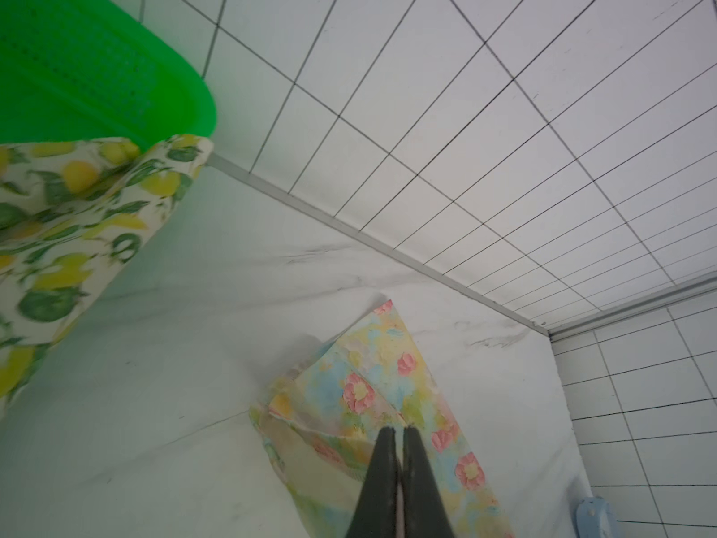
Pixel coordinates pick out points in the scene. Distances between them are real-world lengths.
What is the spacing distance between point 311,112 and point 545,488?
0.67m

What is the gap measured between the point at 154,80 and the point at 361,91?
0.20 m

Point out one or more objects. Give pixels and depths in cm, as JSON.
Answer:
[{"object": "lemon skirt", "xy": [47, 219], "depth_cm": 22.7}]

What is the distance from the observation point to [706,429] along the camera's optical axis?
1.636 ft

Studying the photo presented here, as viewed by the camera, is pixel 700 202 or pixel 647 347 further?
pixel 647 347

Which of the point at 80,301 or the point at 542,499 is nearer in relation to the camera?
the point at 80,301

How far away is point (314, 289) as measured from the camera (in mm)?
397

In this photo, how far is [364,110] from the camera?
0.37 metres

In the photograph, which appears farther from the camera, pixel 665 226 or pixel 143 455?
pixel 665 226

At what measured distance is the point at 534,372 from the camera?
0.62 metres

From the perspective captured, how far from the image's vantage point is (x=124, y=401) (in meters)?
0.26

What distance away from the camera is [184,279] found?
1.053ft

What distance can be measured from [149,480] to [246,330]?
0.422ft

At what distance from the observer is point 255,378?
31.9cm

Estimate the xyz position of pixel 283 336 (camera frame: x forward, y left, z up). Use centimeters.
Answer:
(35.1, 8.0, -7.1)

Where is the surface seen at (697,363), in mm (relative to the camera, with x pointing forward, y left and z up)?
(538, -693, -181)

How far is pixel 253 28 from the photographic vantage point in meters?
0.31

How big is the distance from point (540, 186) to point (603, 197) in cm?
11.2
